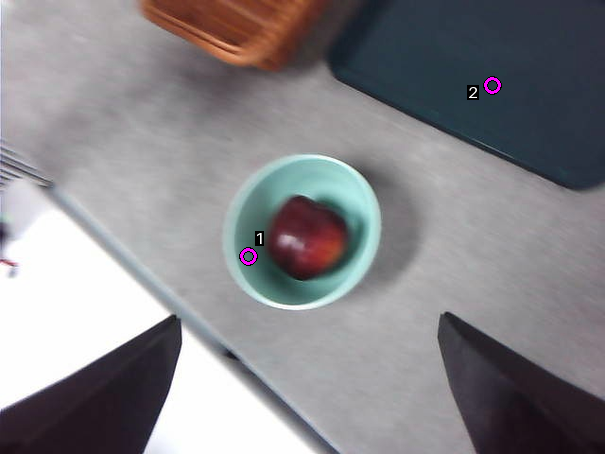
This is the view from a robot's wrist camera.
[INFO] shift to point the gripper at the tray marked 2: Right 0.15 m / up 0.05 m
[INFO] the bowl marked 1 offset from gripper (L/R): Left 0.05 m
